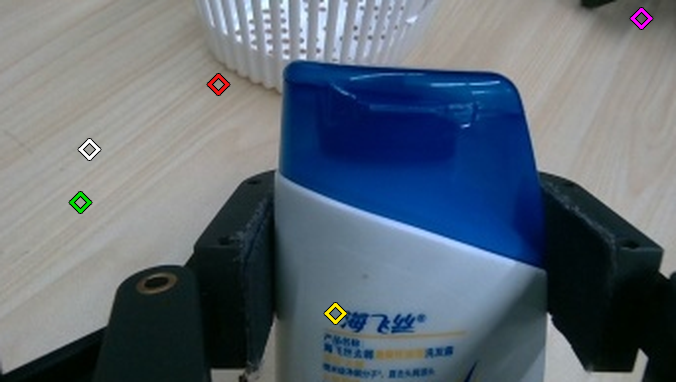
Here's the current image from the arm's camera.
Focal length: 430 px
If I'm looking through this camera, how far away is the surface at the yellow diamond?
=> That's 0.072 m.
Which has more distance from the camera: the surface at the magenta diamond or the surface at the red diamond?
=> Probably the surface at the magenta diamond.
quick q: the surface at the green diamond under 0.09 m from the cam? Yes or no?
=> no
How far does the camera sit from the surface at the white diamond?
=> I'd estimate 0.209 m.
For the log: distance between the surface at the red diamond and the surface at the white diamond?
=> Best guess: 0.069 m.
